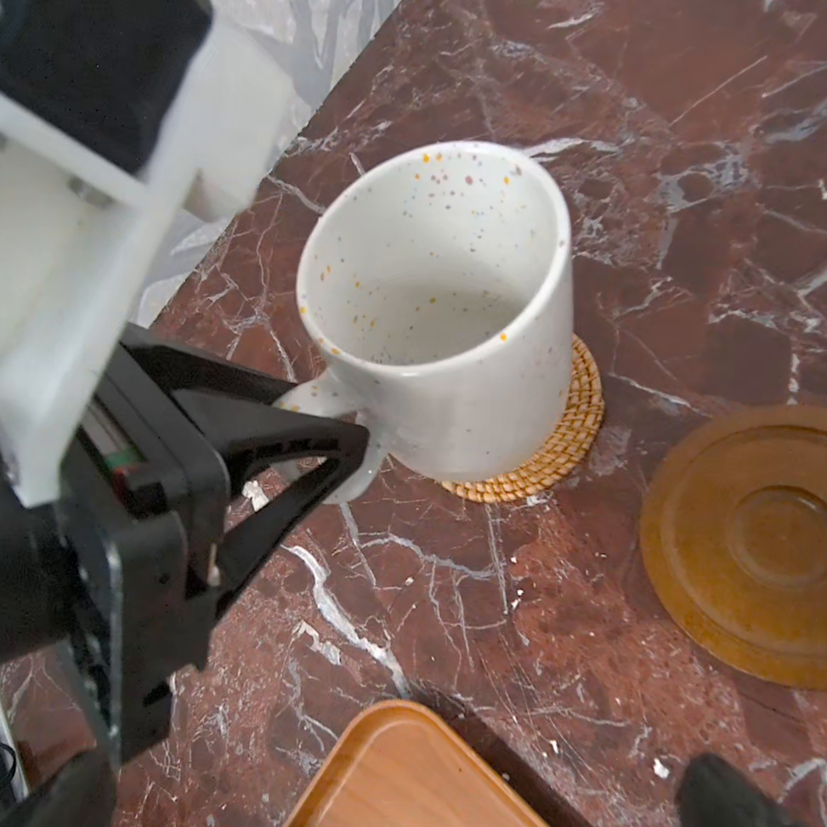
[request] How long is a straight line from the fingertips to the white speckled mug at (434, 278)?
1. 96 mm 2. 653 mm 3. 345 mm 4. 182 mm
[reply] 4
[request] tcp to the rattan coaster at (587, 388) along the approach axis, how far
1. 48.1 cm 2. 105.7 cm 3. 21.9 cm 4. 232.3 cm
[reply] 3
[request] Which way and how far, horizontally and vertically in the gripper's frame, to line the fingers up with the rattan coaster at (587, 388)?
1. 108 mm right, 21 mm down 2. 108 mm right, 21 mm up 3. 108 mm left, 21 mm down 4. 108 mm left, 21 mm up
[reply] 1
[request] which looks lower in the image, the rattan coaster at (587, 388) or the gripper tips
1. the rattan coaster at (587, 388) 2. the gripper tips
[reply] 2
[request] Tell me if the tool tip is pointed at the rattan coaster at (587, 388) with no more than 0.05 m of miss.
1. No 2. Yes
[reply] 1
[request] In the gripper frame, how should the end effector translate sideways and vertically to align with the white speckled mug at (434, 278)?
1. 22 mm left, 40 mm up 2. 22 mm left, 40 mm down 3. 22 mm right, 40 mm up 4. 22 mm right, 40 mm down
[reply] 3
